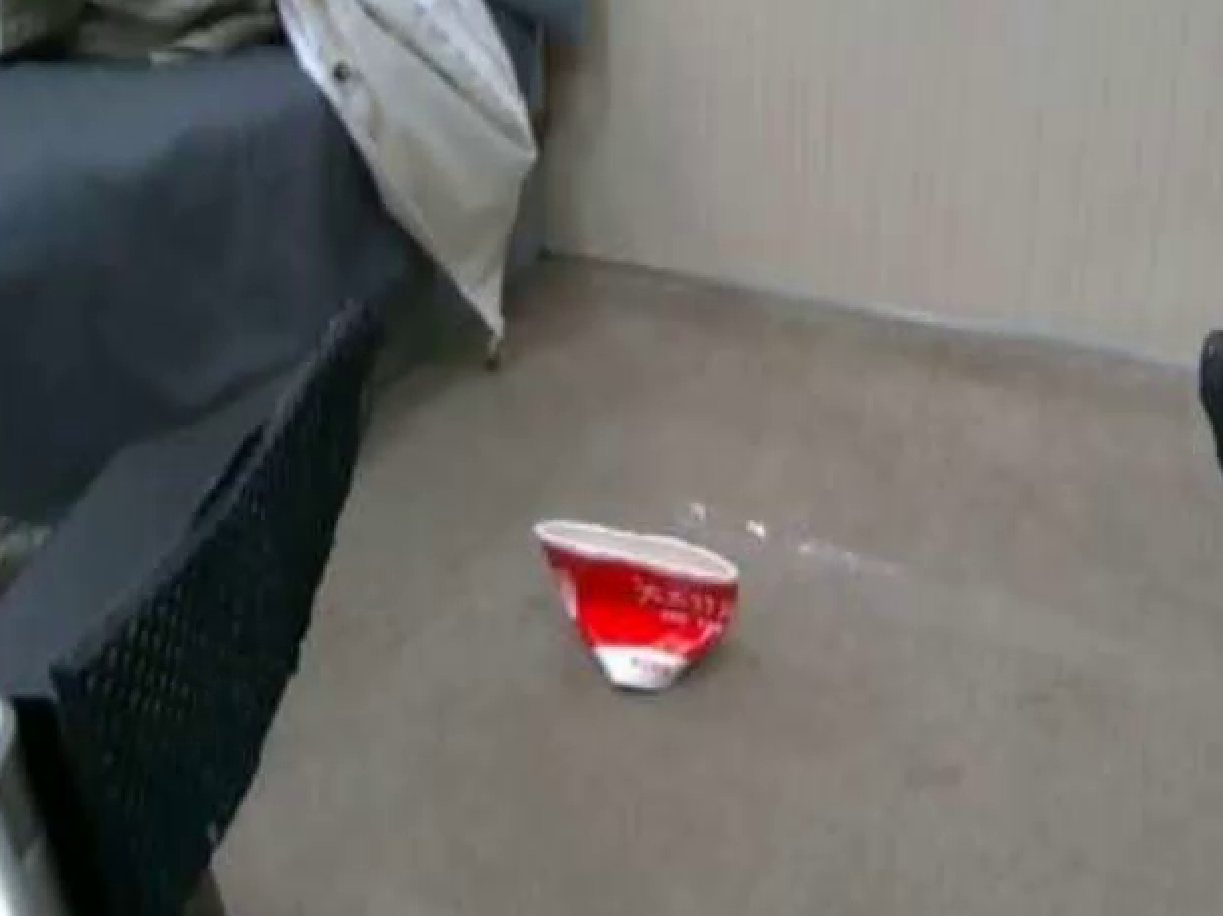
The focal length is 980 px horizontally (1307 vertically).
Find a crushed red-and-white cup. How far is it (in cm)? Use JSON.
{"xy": [650, 598], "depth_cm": 72.2}
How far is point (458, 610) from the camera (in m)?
0.788
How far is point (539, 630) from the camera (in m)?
0.768
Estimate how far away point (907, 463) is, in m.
0.953
